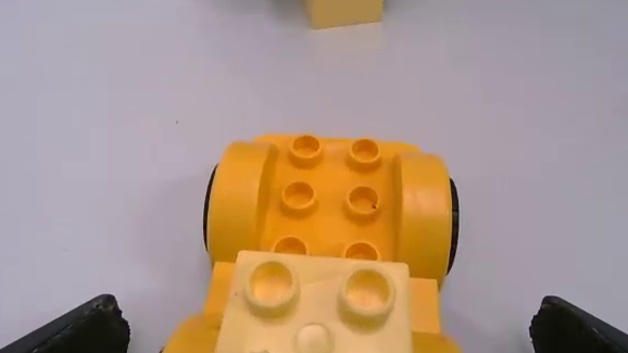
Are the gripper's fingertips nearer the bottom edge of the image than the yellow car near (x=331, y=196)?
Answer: yes
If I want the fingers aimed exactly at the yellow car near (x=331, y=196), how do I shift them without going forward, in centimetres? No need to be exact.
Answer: right by 0; up by 2
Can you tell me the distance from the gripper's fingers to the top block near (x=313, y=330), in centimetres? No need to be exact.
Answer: 3
